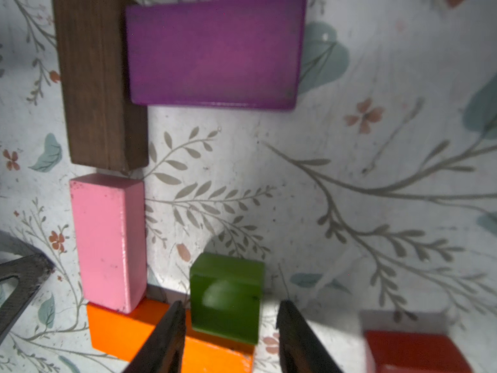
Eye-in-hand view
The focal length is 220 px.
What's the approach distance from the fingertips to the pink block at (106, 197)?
Depth-wise, along the approach, the pink block at (106, 197) lies in front of the fingers by 1.9 cm.
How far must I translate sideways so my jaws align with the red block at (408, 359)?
The horizontal offset in the image from the tool tip to the red block at (408, 359) is 6.3 cm right.
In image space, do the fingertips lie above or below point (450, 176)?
In the photo, the fingertips are below point (450, 176).
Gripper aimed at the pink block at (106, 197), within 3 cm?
no
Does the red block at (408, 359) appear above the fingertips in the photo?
No.
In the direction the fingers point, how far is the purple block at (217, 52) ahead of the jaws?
The forward offset of the purple block at (217, 52) from the gripper's fingertips along the approach axis is 1.6 cm.
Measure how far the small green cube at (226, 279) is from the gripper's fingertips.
From the fingertips, the distance to the small green cube at (226, 279) comes to 2.0 cm.
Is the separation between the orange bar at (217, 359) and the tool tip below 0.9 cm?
no
